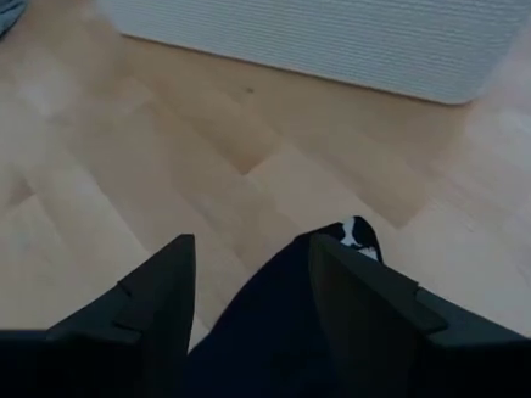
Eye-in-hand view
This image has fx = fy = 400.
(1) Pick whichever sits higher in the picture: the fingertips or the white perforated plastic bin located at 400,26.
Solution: The white perforated plastic bin located at 400,26 is higher in the picture.
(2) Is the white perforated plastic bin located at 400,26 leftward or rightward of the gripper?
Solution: The white perforated plastic bin located at 400,26 lies to the gripper's right.
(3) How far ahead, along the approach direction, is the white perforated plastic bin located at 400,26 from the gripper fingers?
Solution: Along the gripper's pointing direction, the white perforated plastic bin located at 400,26 lies ahead of the fingertips by 16.4 centimeters.
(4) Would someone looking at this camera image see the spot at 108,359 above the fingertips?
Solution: No.
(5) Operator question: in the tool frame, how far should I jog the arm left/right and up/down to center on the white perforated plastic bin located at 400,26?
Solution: The in-plane displacement from the gripper axis to the white perforated plastic bin located at 400,26 amounts to 10.3 centimeters right and 6.0 centimeters up.
